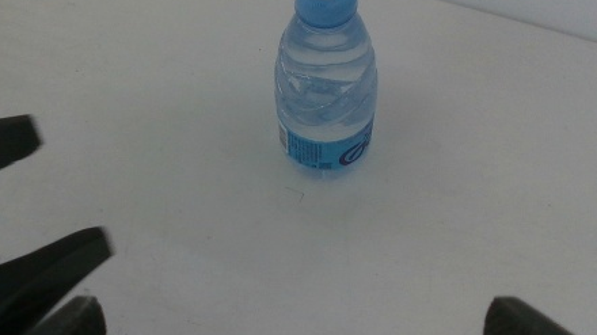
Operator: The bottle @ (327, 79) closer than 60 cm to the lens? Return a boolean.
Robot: true
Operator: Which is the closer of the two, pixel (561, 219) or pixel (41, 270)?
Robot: pixel (41, 270)
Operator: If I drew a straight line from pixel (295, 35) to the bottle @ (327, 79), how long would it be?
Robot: 3.1 cm
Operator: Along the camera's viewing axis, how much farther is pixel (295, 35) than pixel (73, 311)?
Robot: 24.6 cm
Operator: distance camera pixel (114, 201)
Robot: 43.8 cm
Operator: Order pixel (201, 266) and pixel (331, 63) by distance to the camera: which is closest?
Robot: pixel (331, 63)
